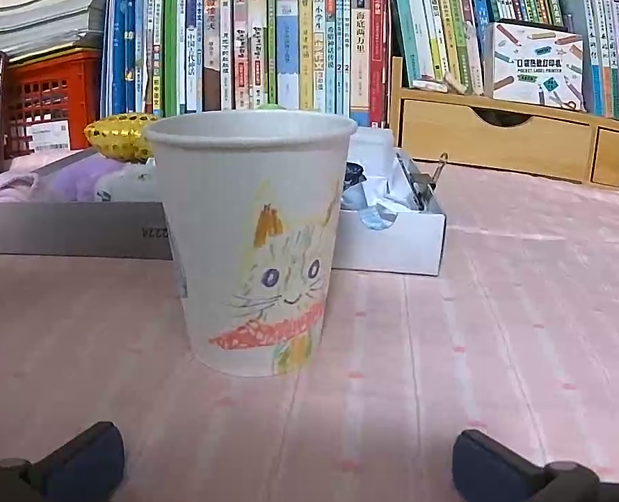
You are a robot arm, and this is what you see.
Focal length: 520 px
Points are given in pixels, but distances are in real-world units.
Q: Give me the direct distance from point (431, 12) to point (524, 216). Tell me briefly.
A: Roughly 34.2cm.
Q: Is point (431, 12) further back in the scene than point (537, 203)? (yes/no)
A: yes
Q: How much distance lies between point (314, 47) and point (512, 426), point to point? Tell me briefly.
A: approx 56.4cm
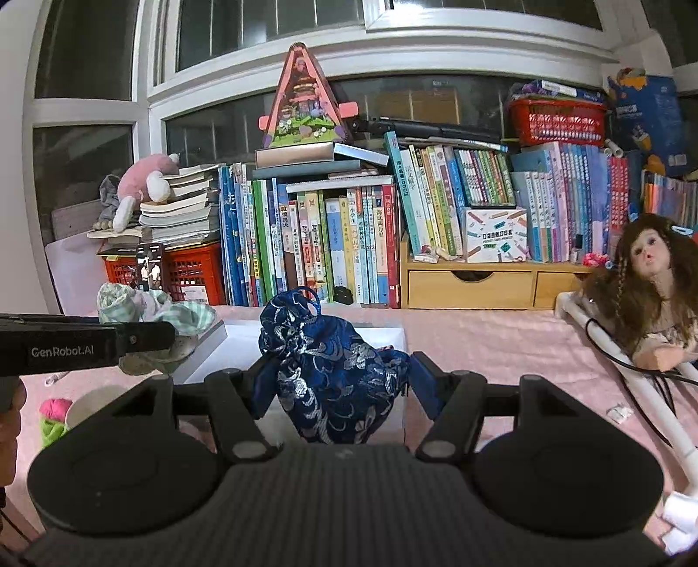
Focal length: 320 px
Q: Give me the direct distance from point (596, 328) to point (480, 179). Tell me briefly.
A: Roughly 35.0cm.
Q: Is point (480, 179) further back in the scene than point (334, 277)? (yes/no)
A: no
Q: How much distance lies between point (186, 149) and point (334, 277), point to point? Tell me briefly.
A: approx 70.2cm
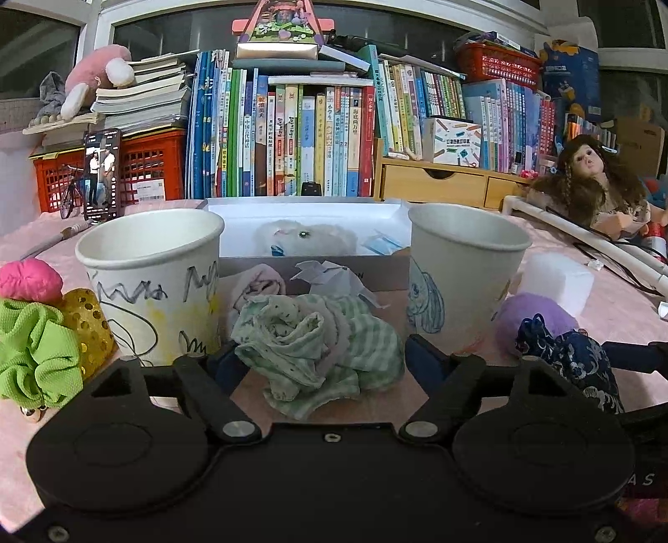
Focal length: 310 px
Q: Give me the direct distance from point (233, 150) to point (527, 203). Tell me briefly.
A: Roughly 60.4cm.
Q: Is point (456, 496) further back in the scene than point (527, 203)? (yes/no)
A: no
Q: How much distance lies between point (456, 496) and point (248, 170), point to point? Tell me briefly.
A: approx 61.0cm
